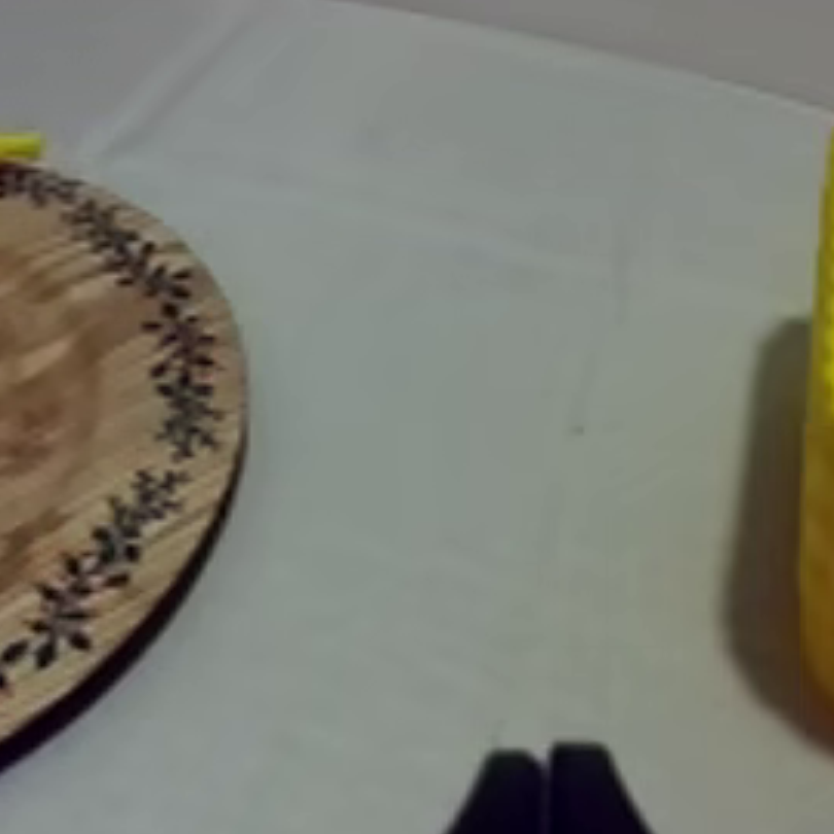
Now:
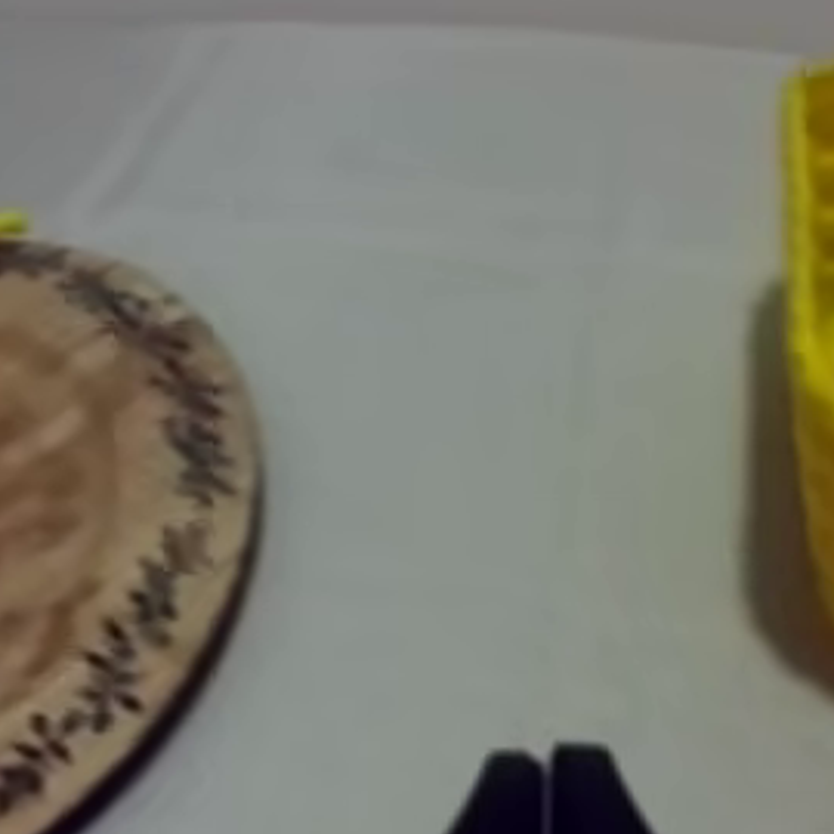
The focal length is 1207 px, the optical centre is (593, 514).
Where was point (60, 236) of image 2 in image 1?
[72, 168]
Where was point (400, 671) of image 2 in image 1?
[361, 652]
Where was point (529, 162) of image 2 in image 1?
[552, 169]
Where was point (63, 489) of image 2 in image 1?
[38, 418]
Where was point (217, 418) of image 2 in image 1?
[209, 370]
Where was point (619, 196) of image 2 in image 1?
[637, 216]
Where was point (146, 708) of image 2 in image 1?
[95, 649]
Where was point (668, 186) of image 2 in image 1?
[687, 214]
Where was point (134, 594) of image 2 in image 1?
[98, 532]
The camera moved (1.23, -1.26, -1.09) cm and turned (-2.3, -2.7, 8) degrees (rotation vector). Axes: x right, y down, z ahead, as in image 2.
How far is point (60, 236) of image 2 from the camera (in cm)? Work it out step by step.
Match in image 1: (72, 168)
Lens distortion: too large to triangulate
Depth by eye ≈ 47.3 cm
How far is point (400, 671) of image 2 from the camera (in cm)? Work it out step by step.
Match in image 1: (361, 652)
Lens distortion: small
Corrected for the turn = (361, 652) rotated by (2.3, 2.7, -8) degrees = (438, 629)
Parallax in y = 629 - 671 = -42 px
Pixels from centre = 629 - 514 = 115 px
Depth = (focal length × move down - pixels from centre × move ahead) / parallax = (1207 × (-1.26) - 115 × (-1.09)) / (-42) = (-1520.82 - (-125.35)) / (-42) = -1395.47 / (-42) = 33.2 cm
